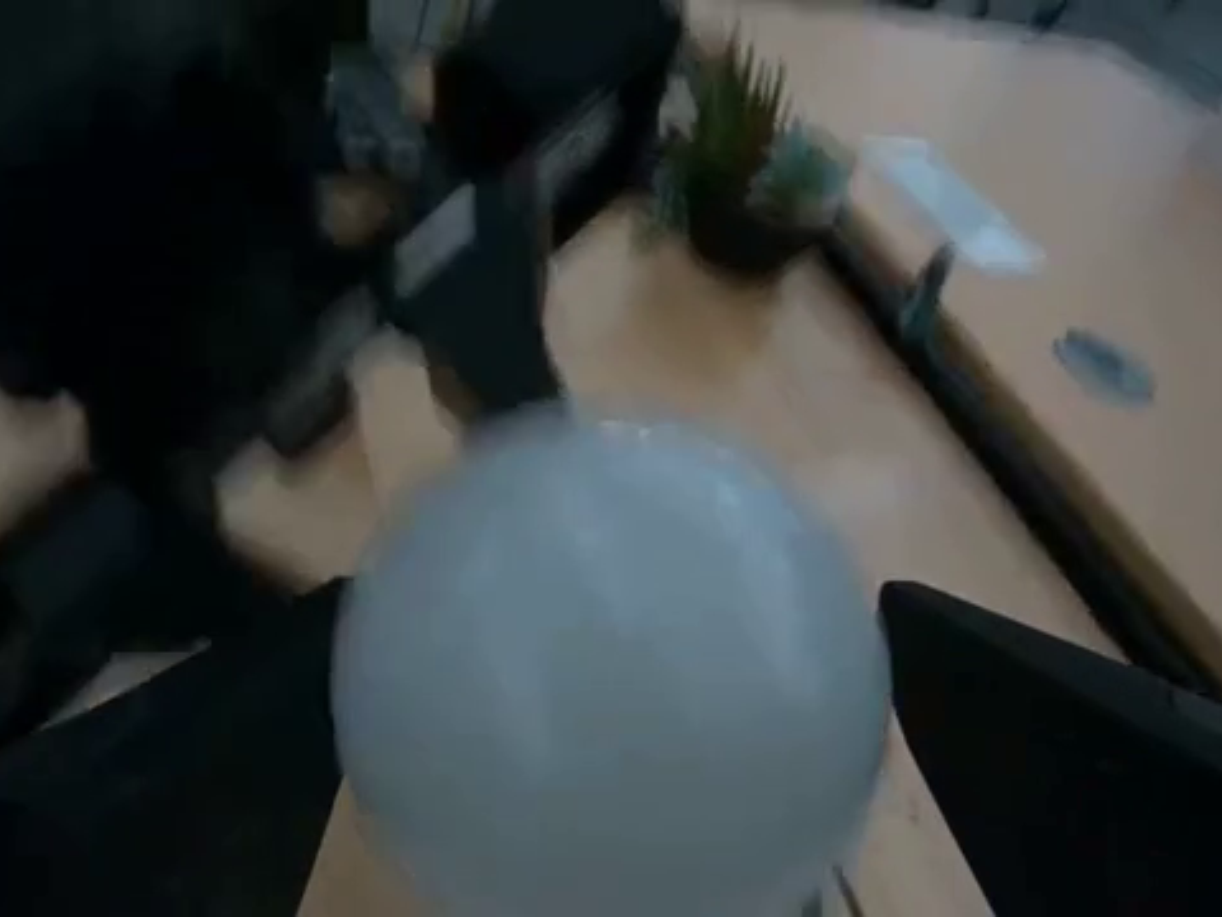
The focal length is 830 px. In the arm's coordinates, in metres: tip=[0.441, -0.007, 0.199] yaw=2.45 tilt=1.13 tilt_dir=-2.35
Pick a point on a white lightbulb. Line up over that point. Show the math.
White lightbulb: pixel (614, 661)
Spot straight below the gripper: (619, 603)
Error right in the image ≈ -0.007 m
Error up in the image ≈ -0.021 m
Image right, in the arm's axes = (cos(yaw), sin(yaw)) = (cos(2.45), sin(2.45)) = (-0.770, 0.638)
Image up, in the arm's axes = (-sin(yaw), cos(yaw)) = (-0.638, -0.770)
Move = error right · image right + error up · image up = -0.007 · (-0.770, 0.638) + (-0.021) · (-0.638, -0.770) = (0.019, 0.012) m
Goal = tip + move = (0.441, -0.007) + (0.019, 0.012) = (0.460, 0.005) m
Distance to move = √(0.019² + 0.012²) = 0.022 m
Lined up before the move (within 0.02 m)? 0.022 ≥ 0.02, so no
